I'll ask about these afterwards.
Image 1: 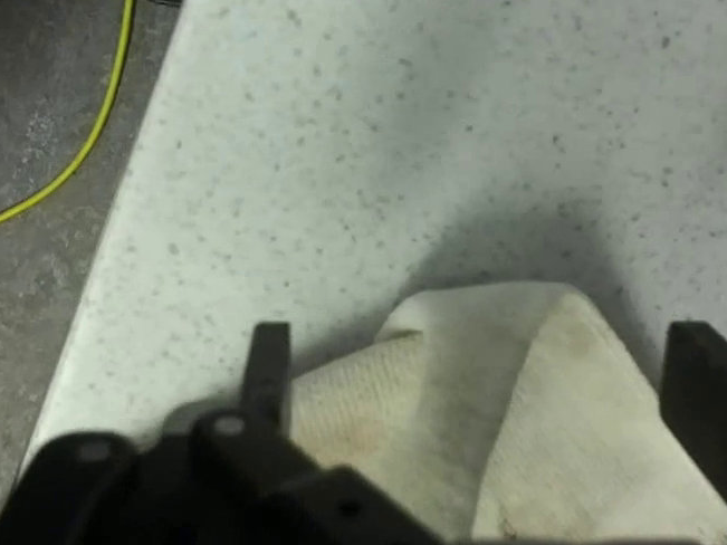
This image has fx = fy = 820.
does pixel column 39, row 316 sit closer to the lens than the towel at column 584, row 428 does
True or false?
False.
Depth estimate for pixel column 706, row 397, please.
The camera is 0.150 meters from pixel column 706, row 397.
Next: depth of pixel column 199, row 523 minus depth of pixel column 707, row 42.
Depth difference is -0.092 meters.
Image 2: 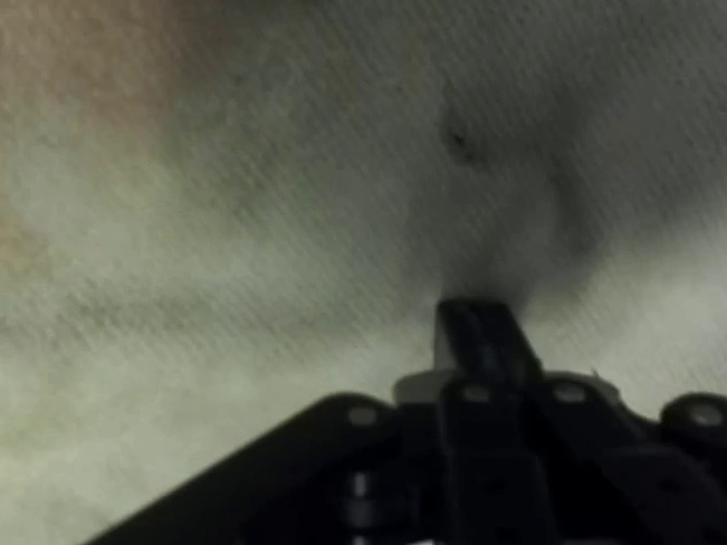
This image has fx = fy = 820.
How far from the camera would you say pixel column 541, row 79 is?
Pixel column 541, row 79 sits about 0.150 meters away.
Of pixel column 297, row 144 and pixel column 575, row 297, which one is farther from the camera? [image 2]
Farther: pixel column 575, row 297
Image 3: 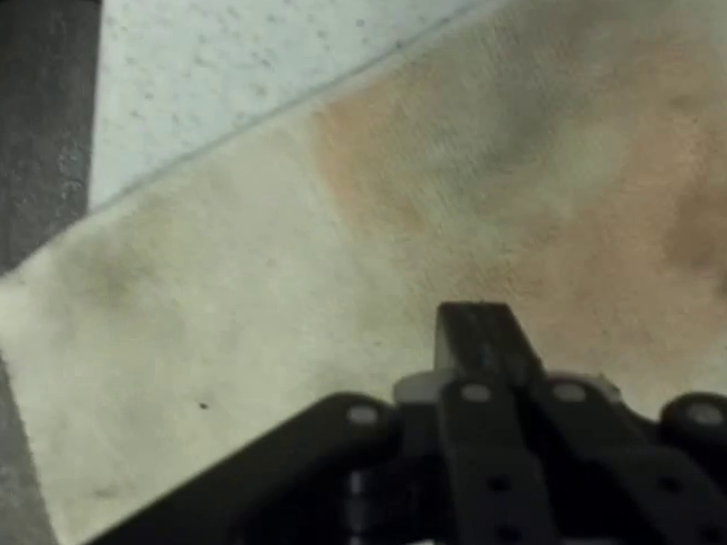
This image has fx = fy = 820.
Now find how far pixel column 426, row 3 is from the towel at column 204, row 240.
Estimated: 0.086 meters.
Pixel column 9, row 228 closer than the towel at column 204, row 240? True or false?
False.
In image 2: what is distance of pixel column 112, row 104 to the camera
0.128 meters from the camera.
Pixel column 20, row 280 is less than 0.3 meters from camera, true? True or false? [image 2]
True.
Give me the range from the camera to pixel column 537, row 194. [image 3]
About 0.230 meters from the camera.
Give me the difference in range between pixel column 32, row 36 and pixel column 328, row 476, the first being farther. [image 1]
0.901 meters behind.
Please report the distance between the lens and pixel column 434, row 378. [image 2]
Roughly 0.146 meters from the viewpoint.
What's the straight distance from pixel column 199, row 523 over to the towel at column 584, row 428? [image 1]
The distance is about 0.142 meters.
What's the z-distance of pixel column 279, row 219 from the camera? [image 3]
Maybe 0.222 meters.
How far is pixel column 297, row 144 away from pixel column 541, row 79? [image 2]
Best guess: 0.046 meters.
